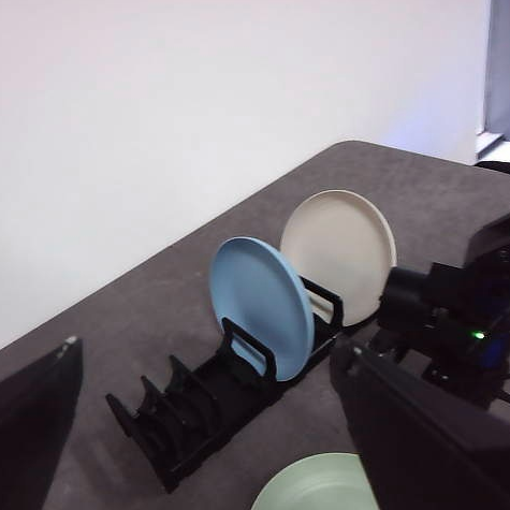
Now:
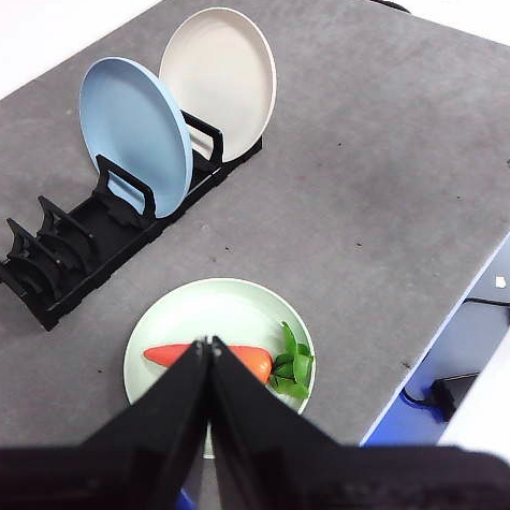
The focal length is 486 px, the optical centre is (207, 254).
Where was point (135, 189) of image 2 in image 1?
[257, 351]
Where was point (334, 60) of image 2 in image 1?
[454, 226]
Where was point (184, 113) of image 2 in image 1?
[304, 280]
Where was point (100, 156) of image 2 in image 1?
[226, 319]
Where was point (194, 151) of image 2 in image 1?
[315, 315]
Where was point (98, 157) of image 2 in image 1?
[223, 319]
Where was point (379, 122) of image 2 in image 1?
hidden
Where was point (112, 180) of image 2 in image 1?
[235, 341]
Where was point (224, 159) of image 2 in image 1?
[345, 324]
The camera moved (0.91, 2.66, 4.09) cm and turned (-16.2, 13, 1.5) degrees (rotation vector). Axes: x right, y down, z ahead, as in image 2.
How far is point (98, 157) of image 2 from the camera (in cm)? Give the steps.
Same point in image 1: (223, 319)
Lens distortion: small
With the camera's turn undone = (223, 319) rotated by (16.2, -13, -1.5) degrees = (111, 181)
Parallax in y = 181 - 157 = 24 px
Pixels from centre = 181 - 254 = -73 px
Depth = (focal length * move down - pixels from centre * move ahead) / parallax = (486 * 2.66 - (-73) * 4.09) / 24 = (1292.76 - (-298.57)) / 24 = 1591.33 / 24 = 66.3 cm
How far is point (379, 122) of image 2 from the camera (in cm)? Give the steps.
Same point in image 1: hidden, so can't triangulate
Estimated depth ≈ 74.2 cm
